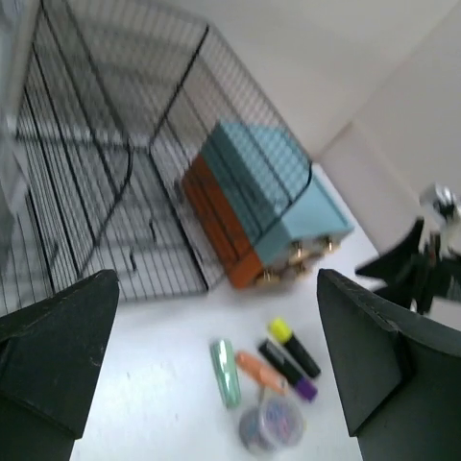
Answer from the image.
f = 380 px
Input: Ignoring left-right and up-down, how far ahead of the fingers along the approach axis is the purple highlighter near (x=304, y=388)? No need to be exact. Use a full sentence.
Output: The approach-axis offset between the TCP and the purple highlighter near (x=304, y=388) is 85mm.
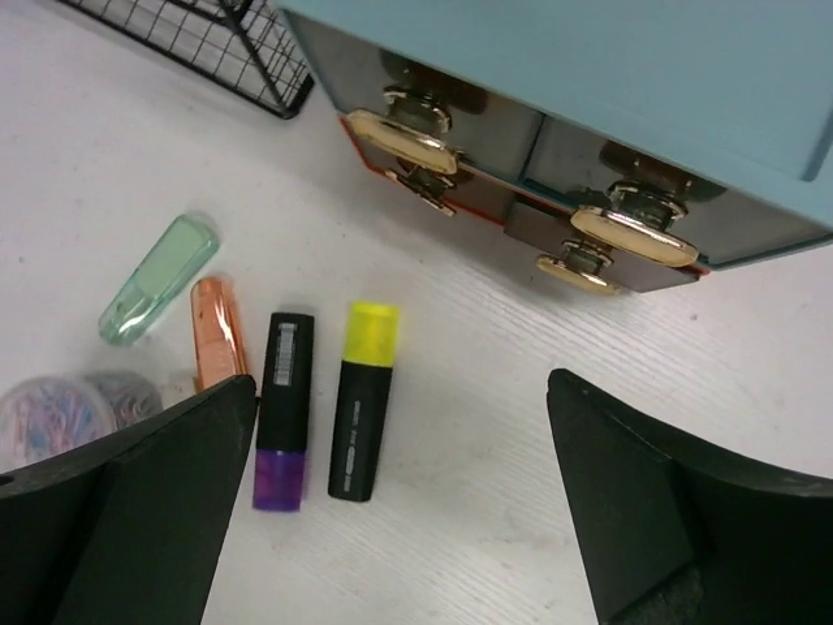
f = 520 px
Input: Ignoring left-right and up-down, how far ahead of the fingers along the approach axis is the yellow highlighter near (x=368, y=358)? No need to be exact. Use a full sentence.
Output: The approach-axis offset between the TCP and the yellow highlighter near (x=368, y=358) is 73mm.
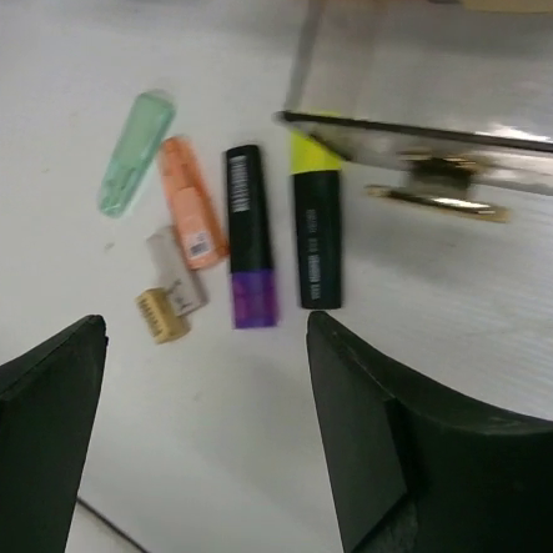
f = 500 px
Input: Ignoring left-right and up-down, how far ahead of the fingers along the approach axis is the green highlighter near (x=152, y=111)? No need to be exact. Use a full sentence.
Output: The approach-axis offset between the TCP and the green highlighter near (x=152, y=111) is 192mm.
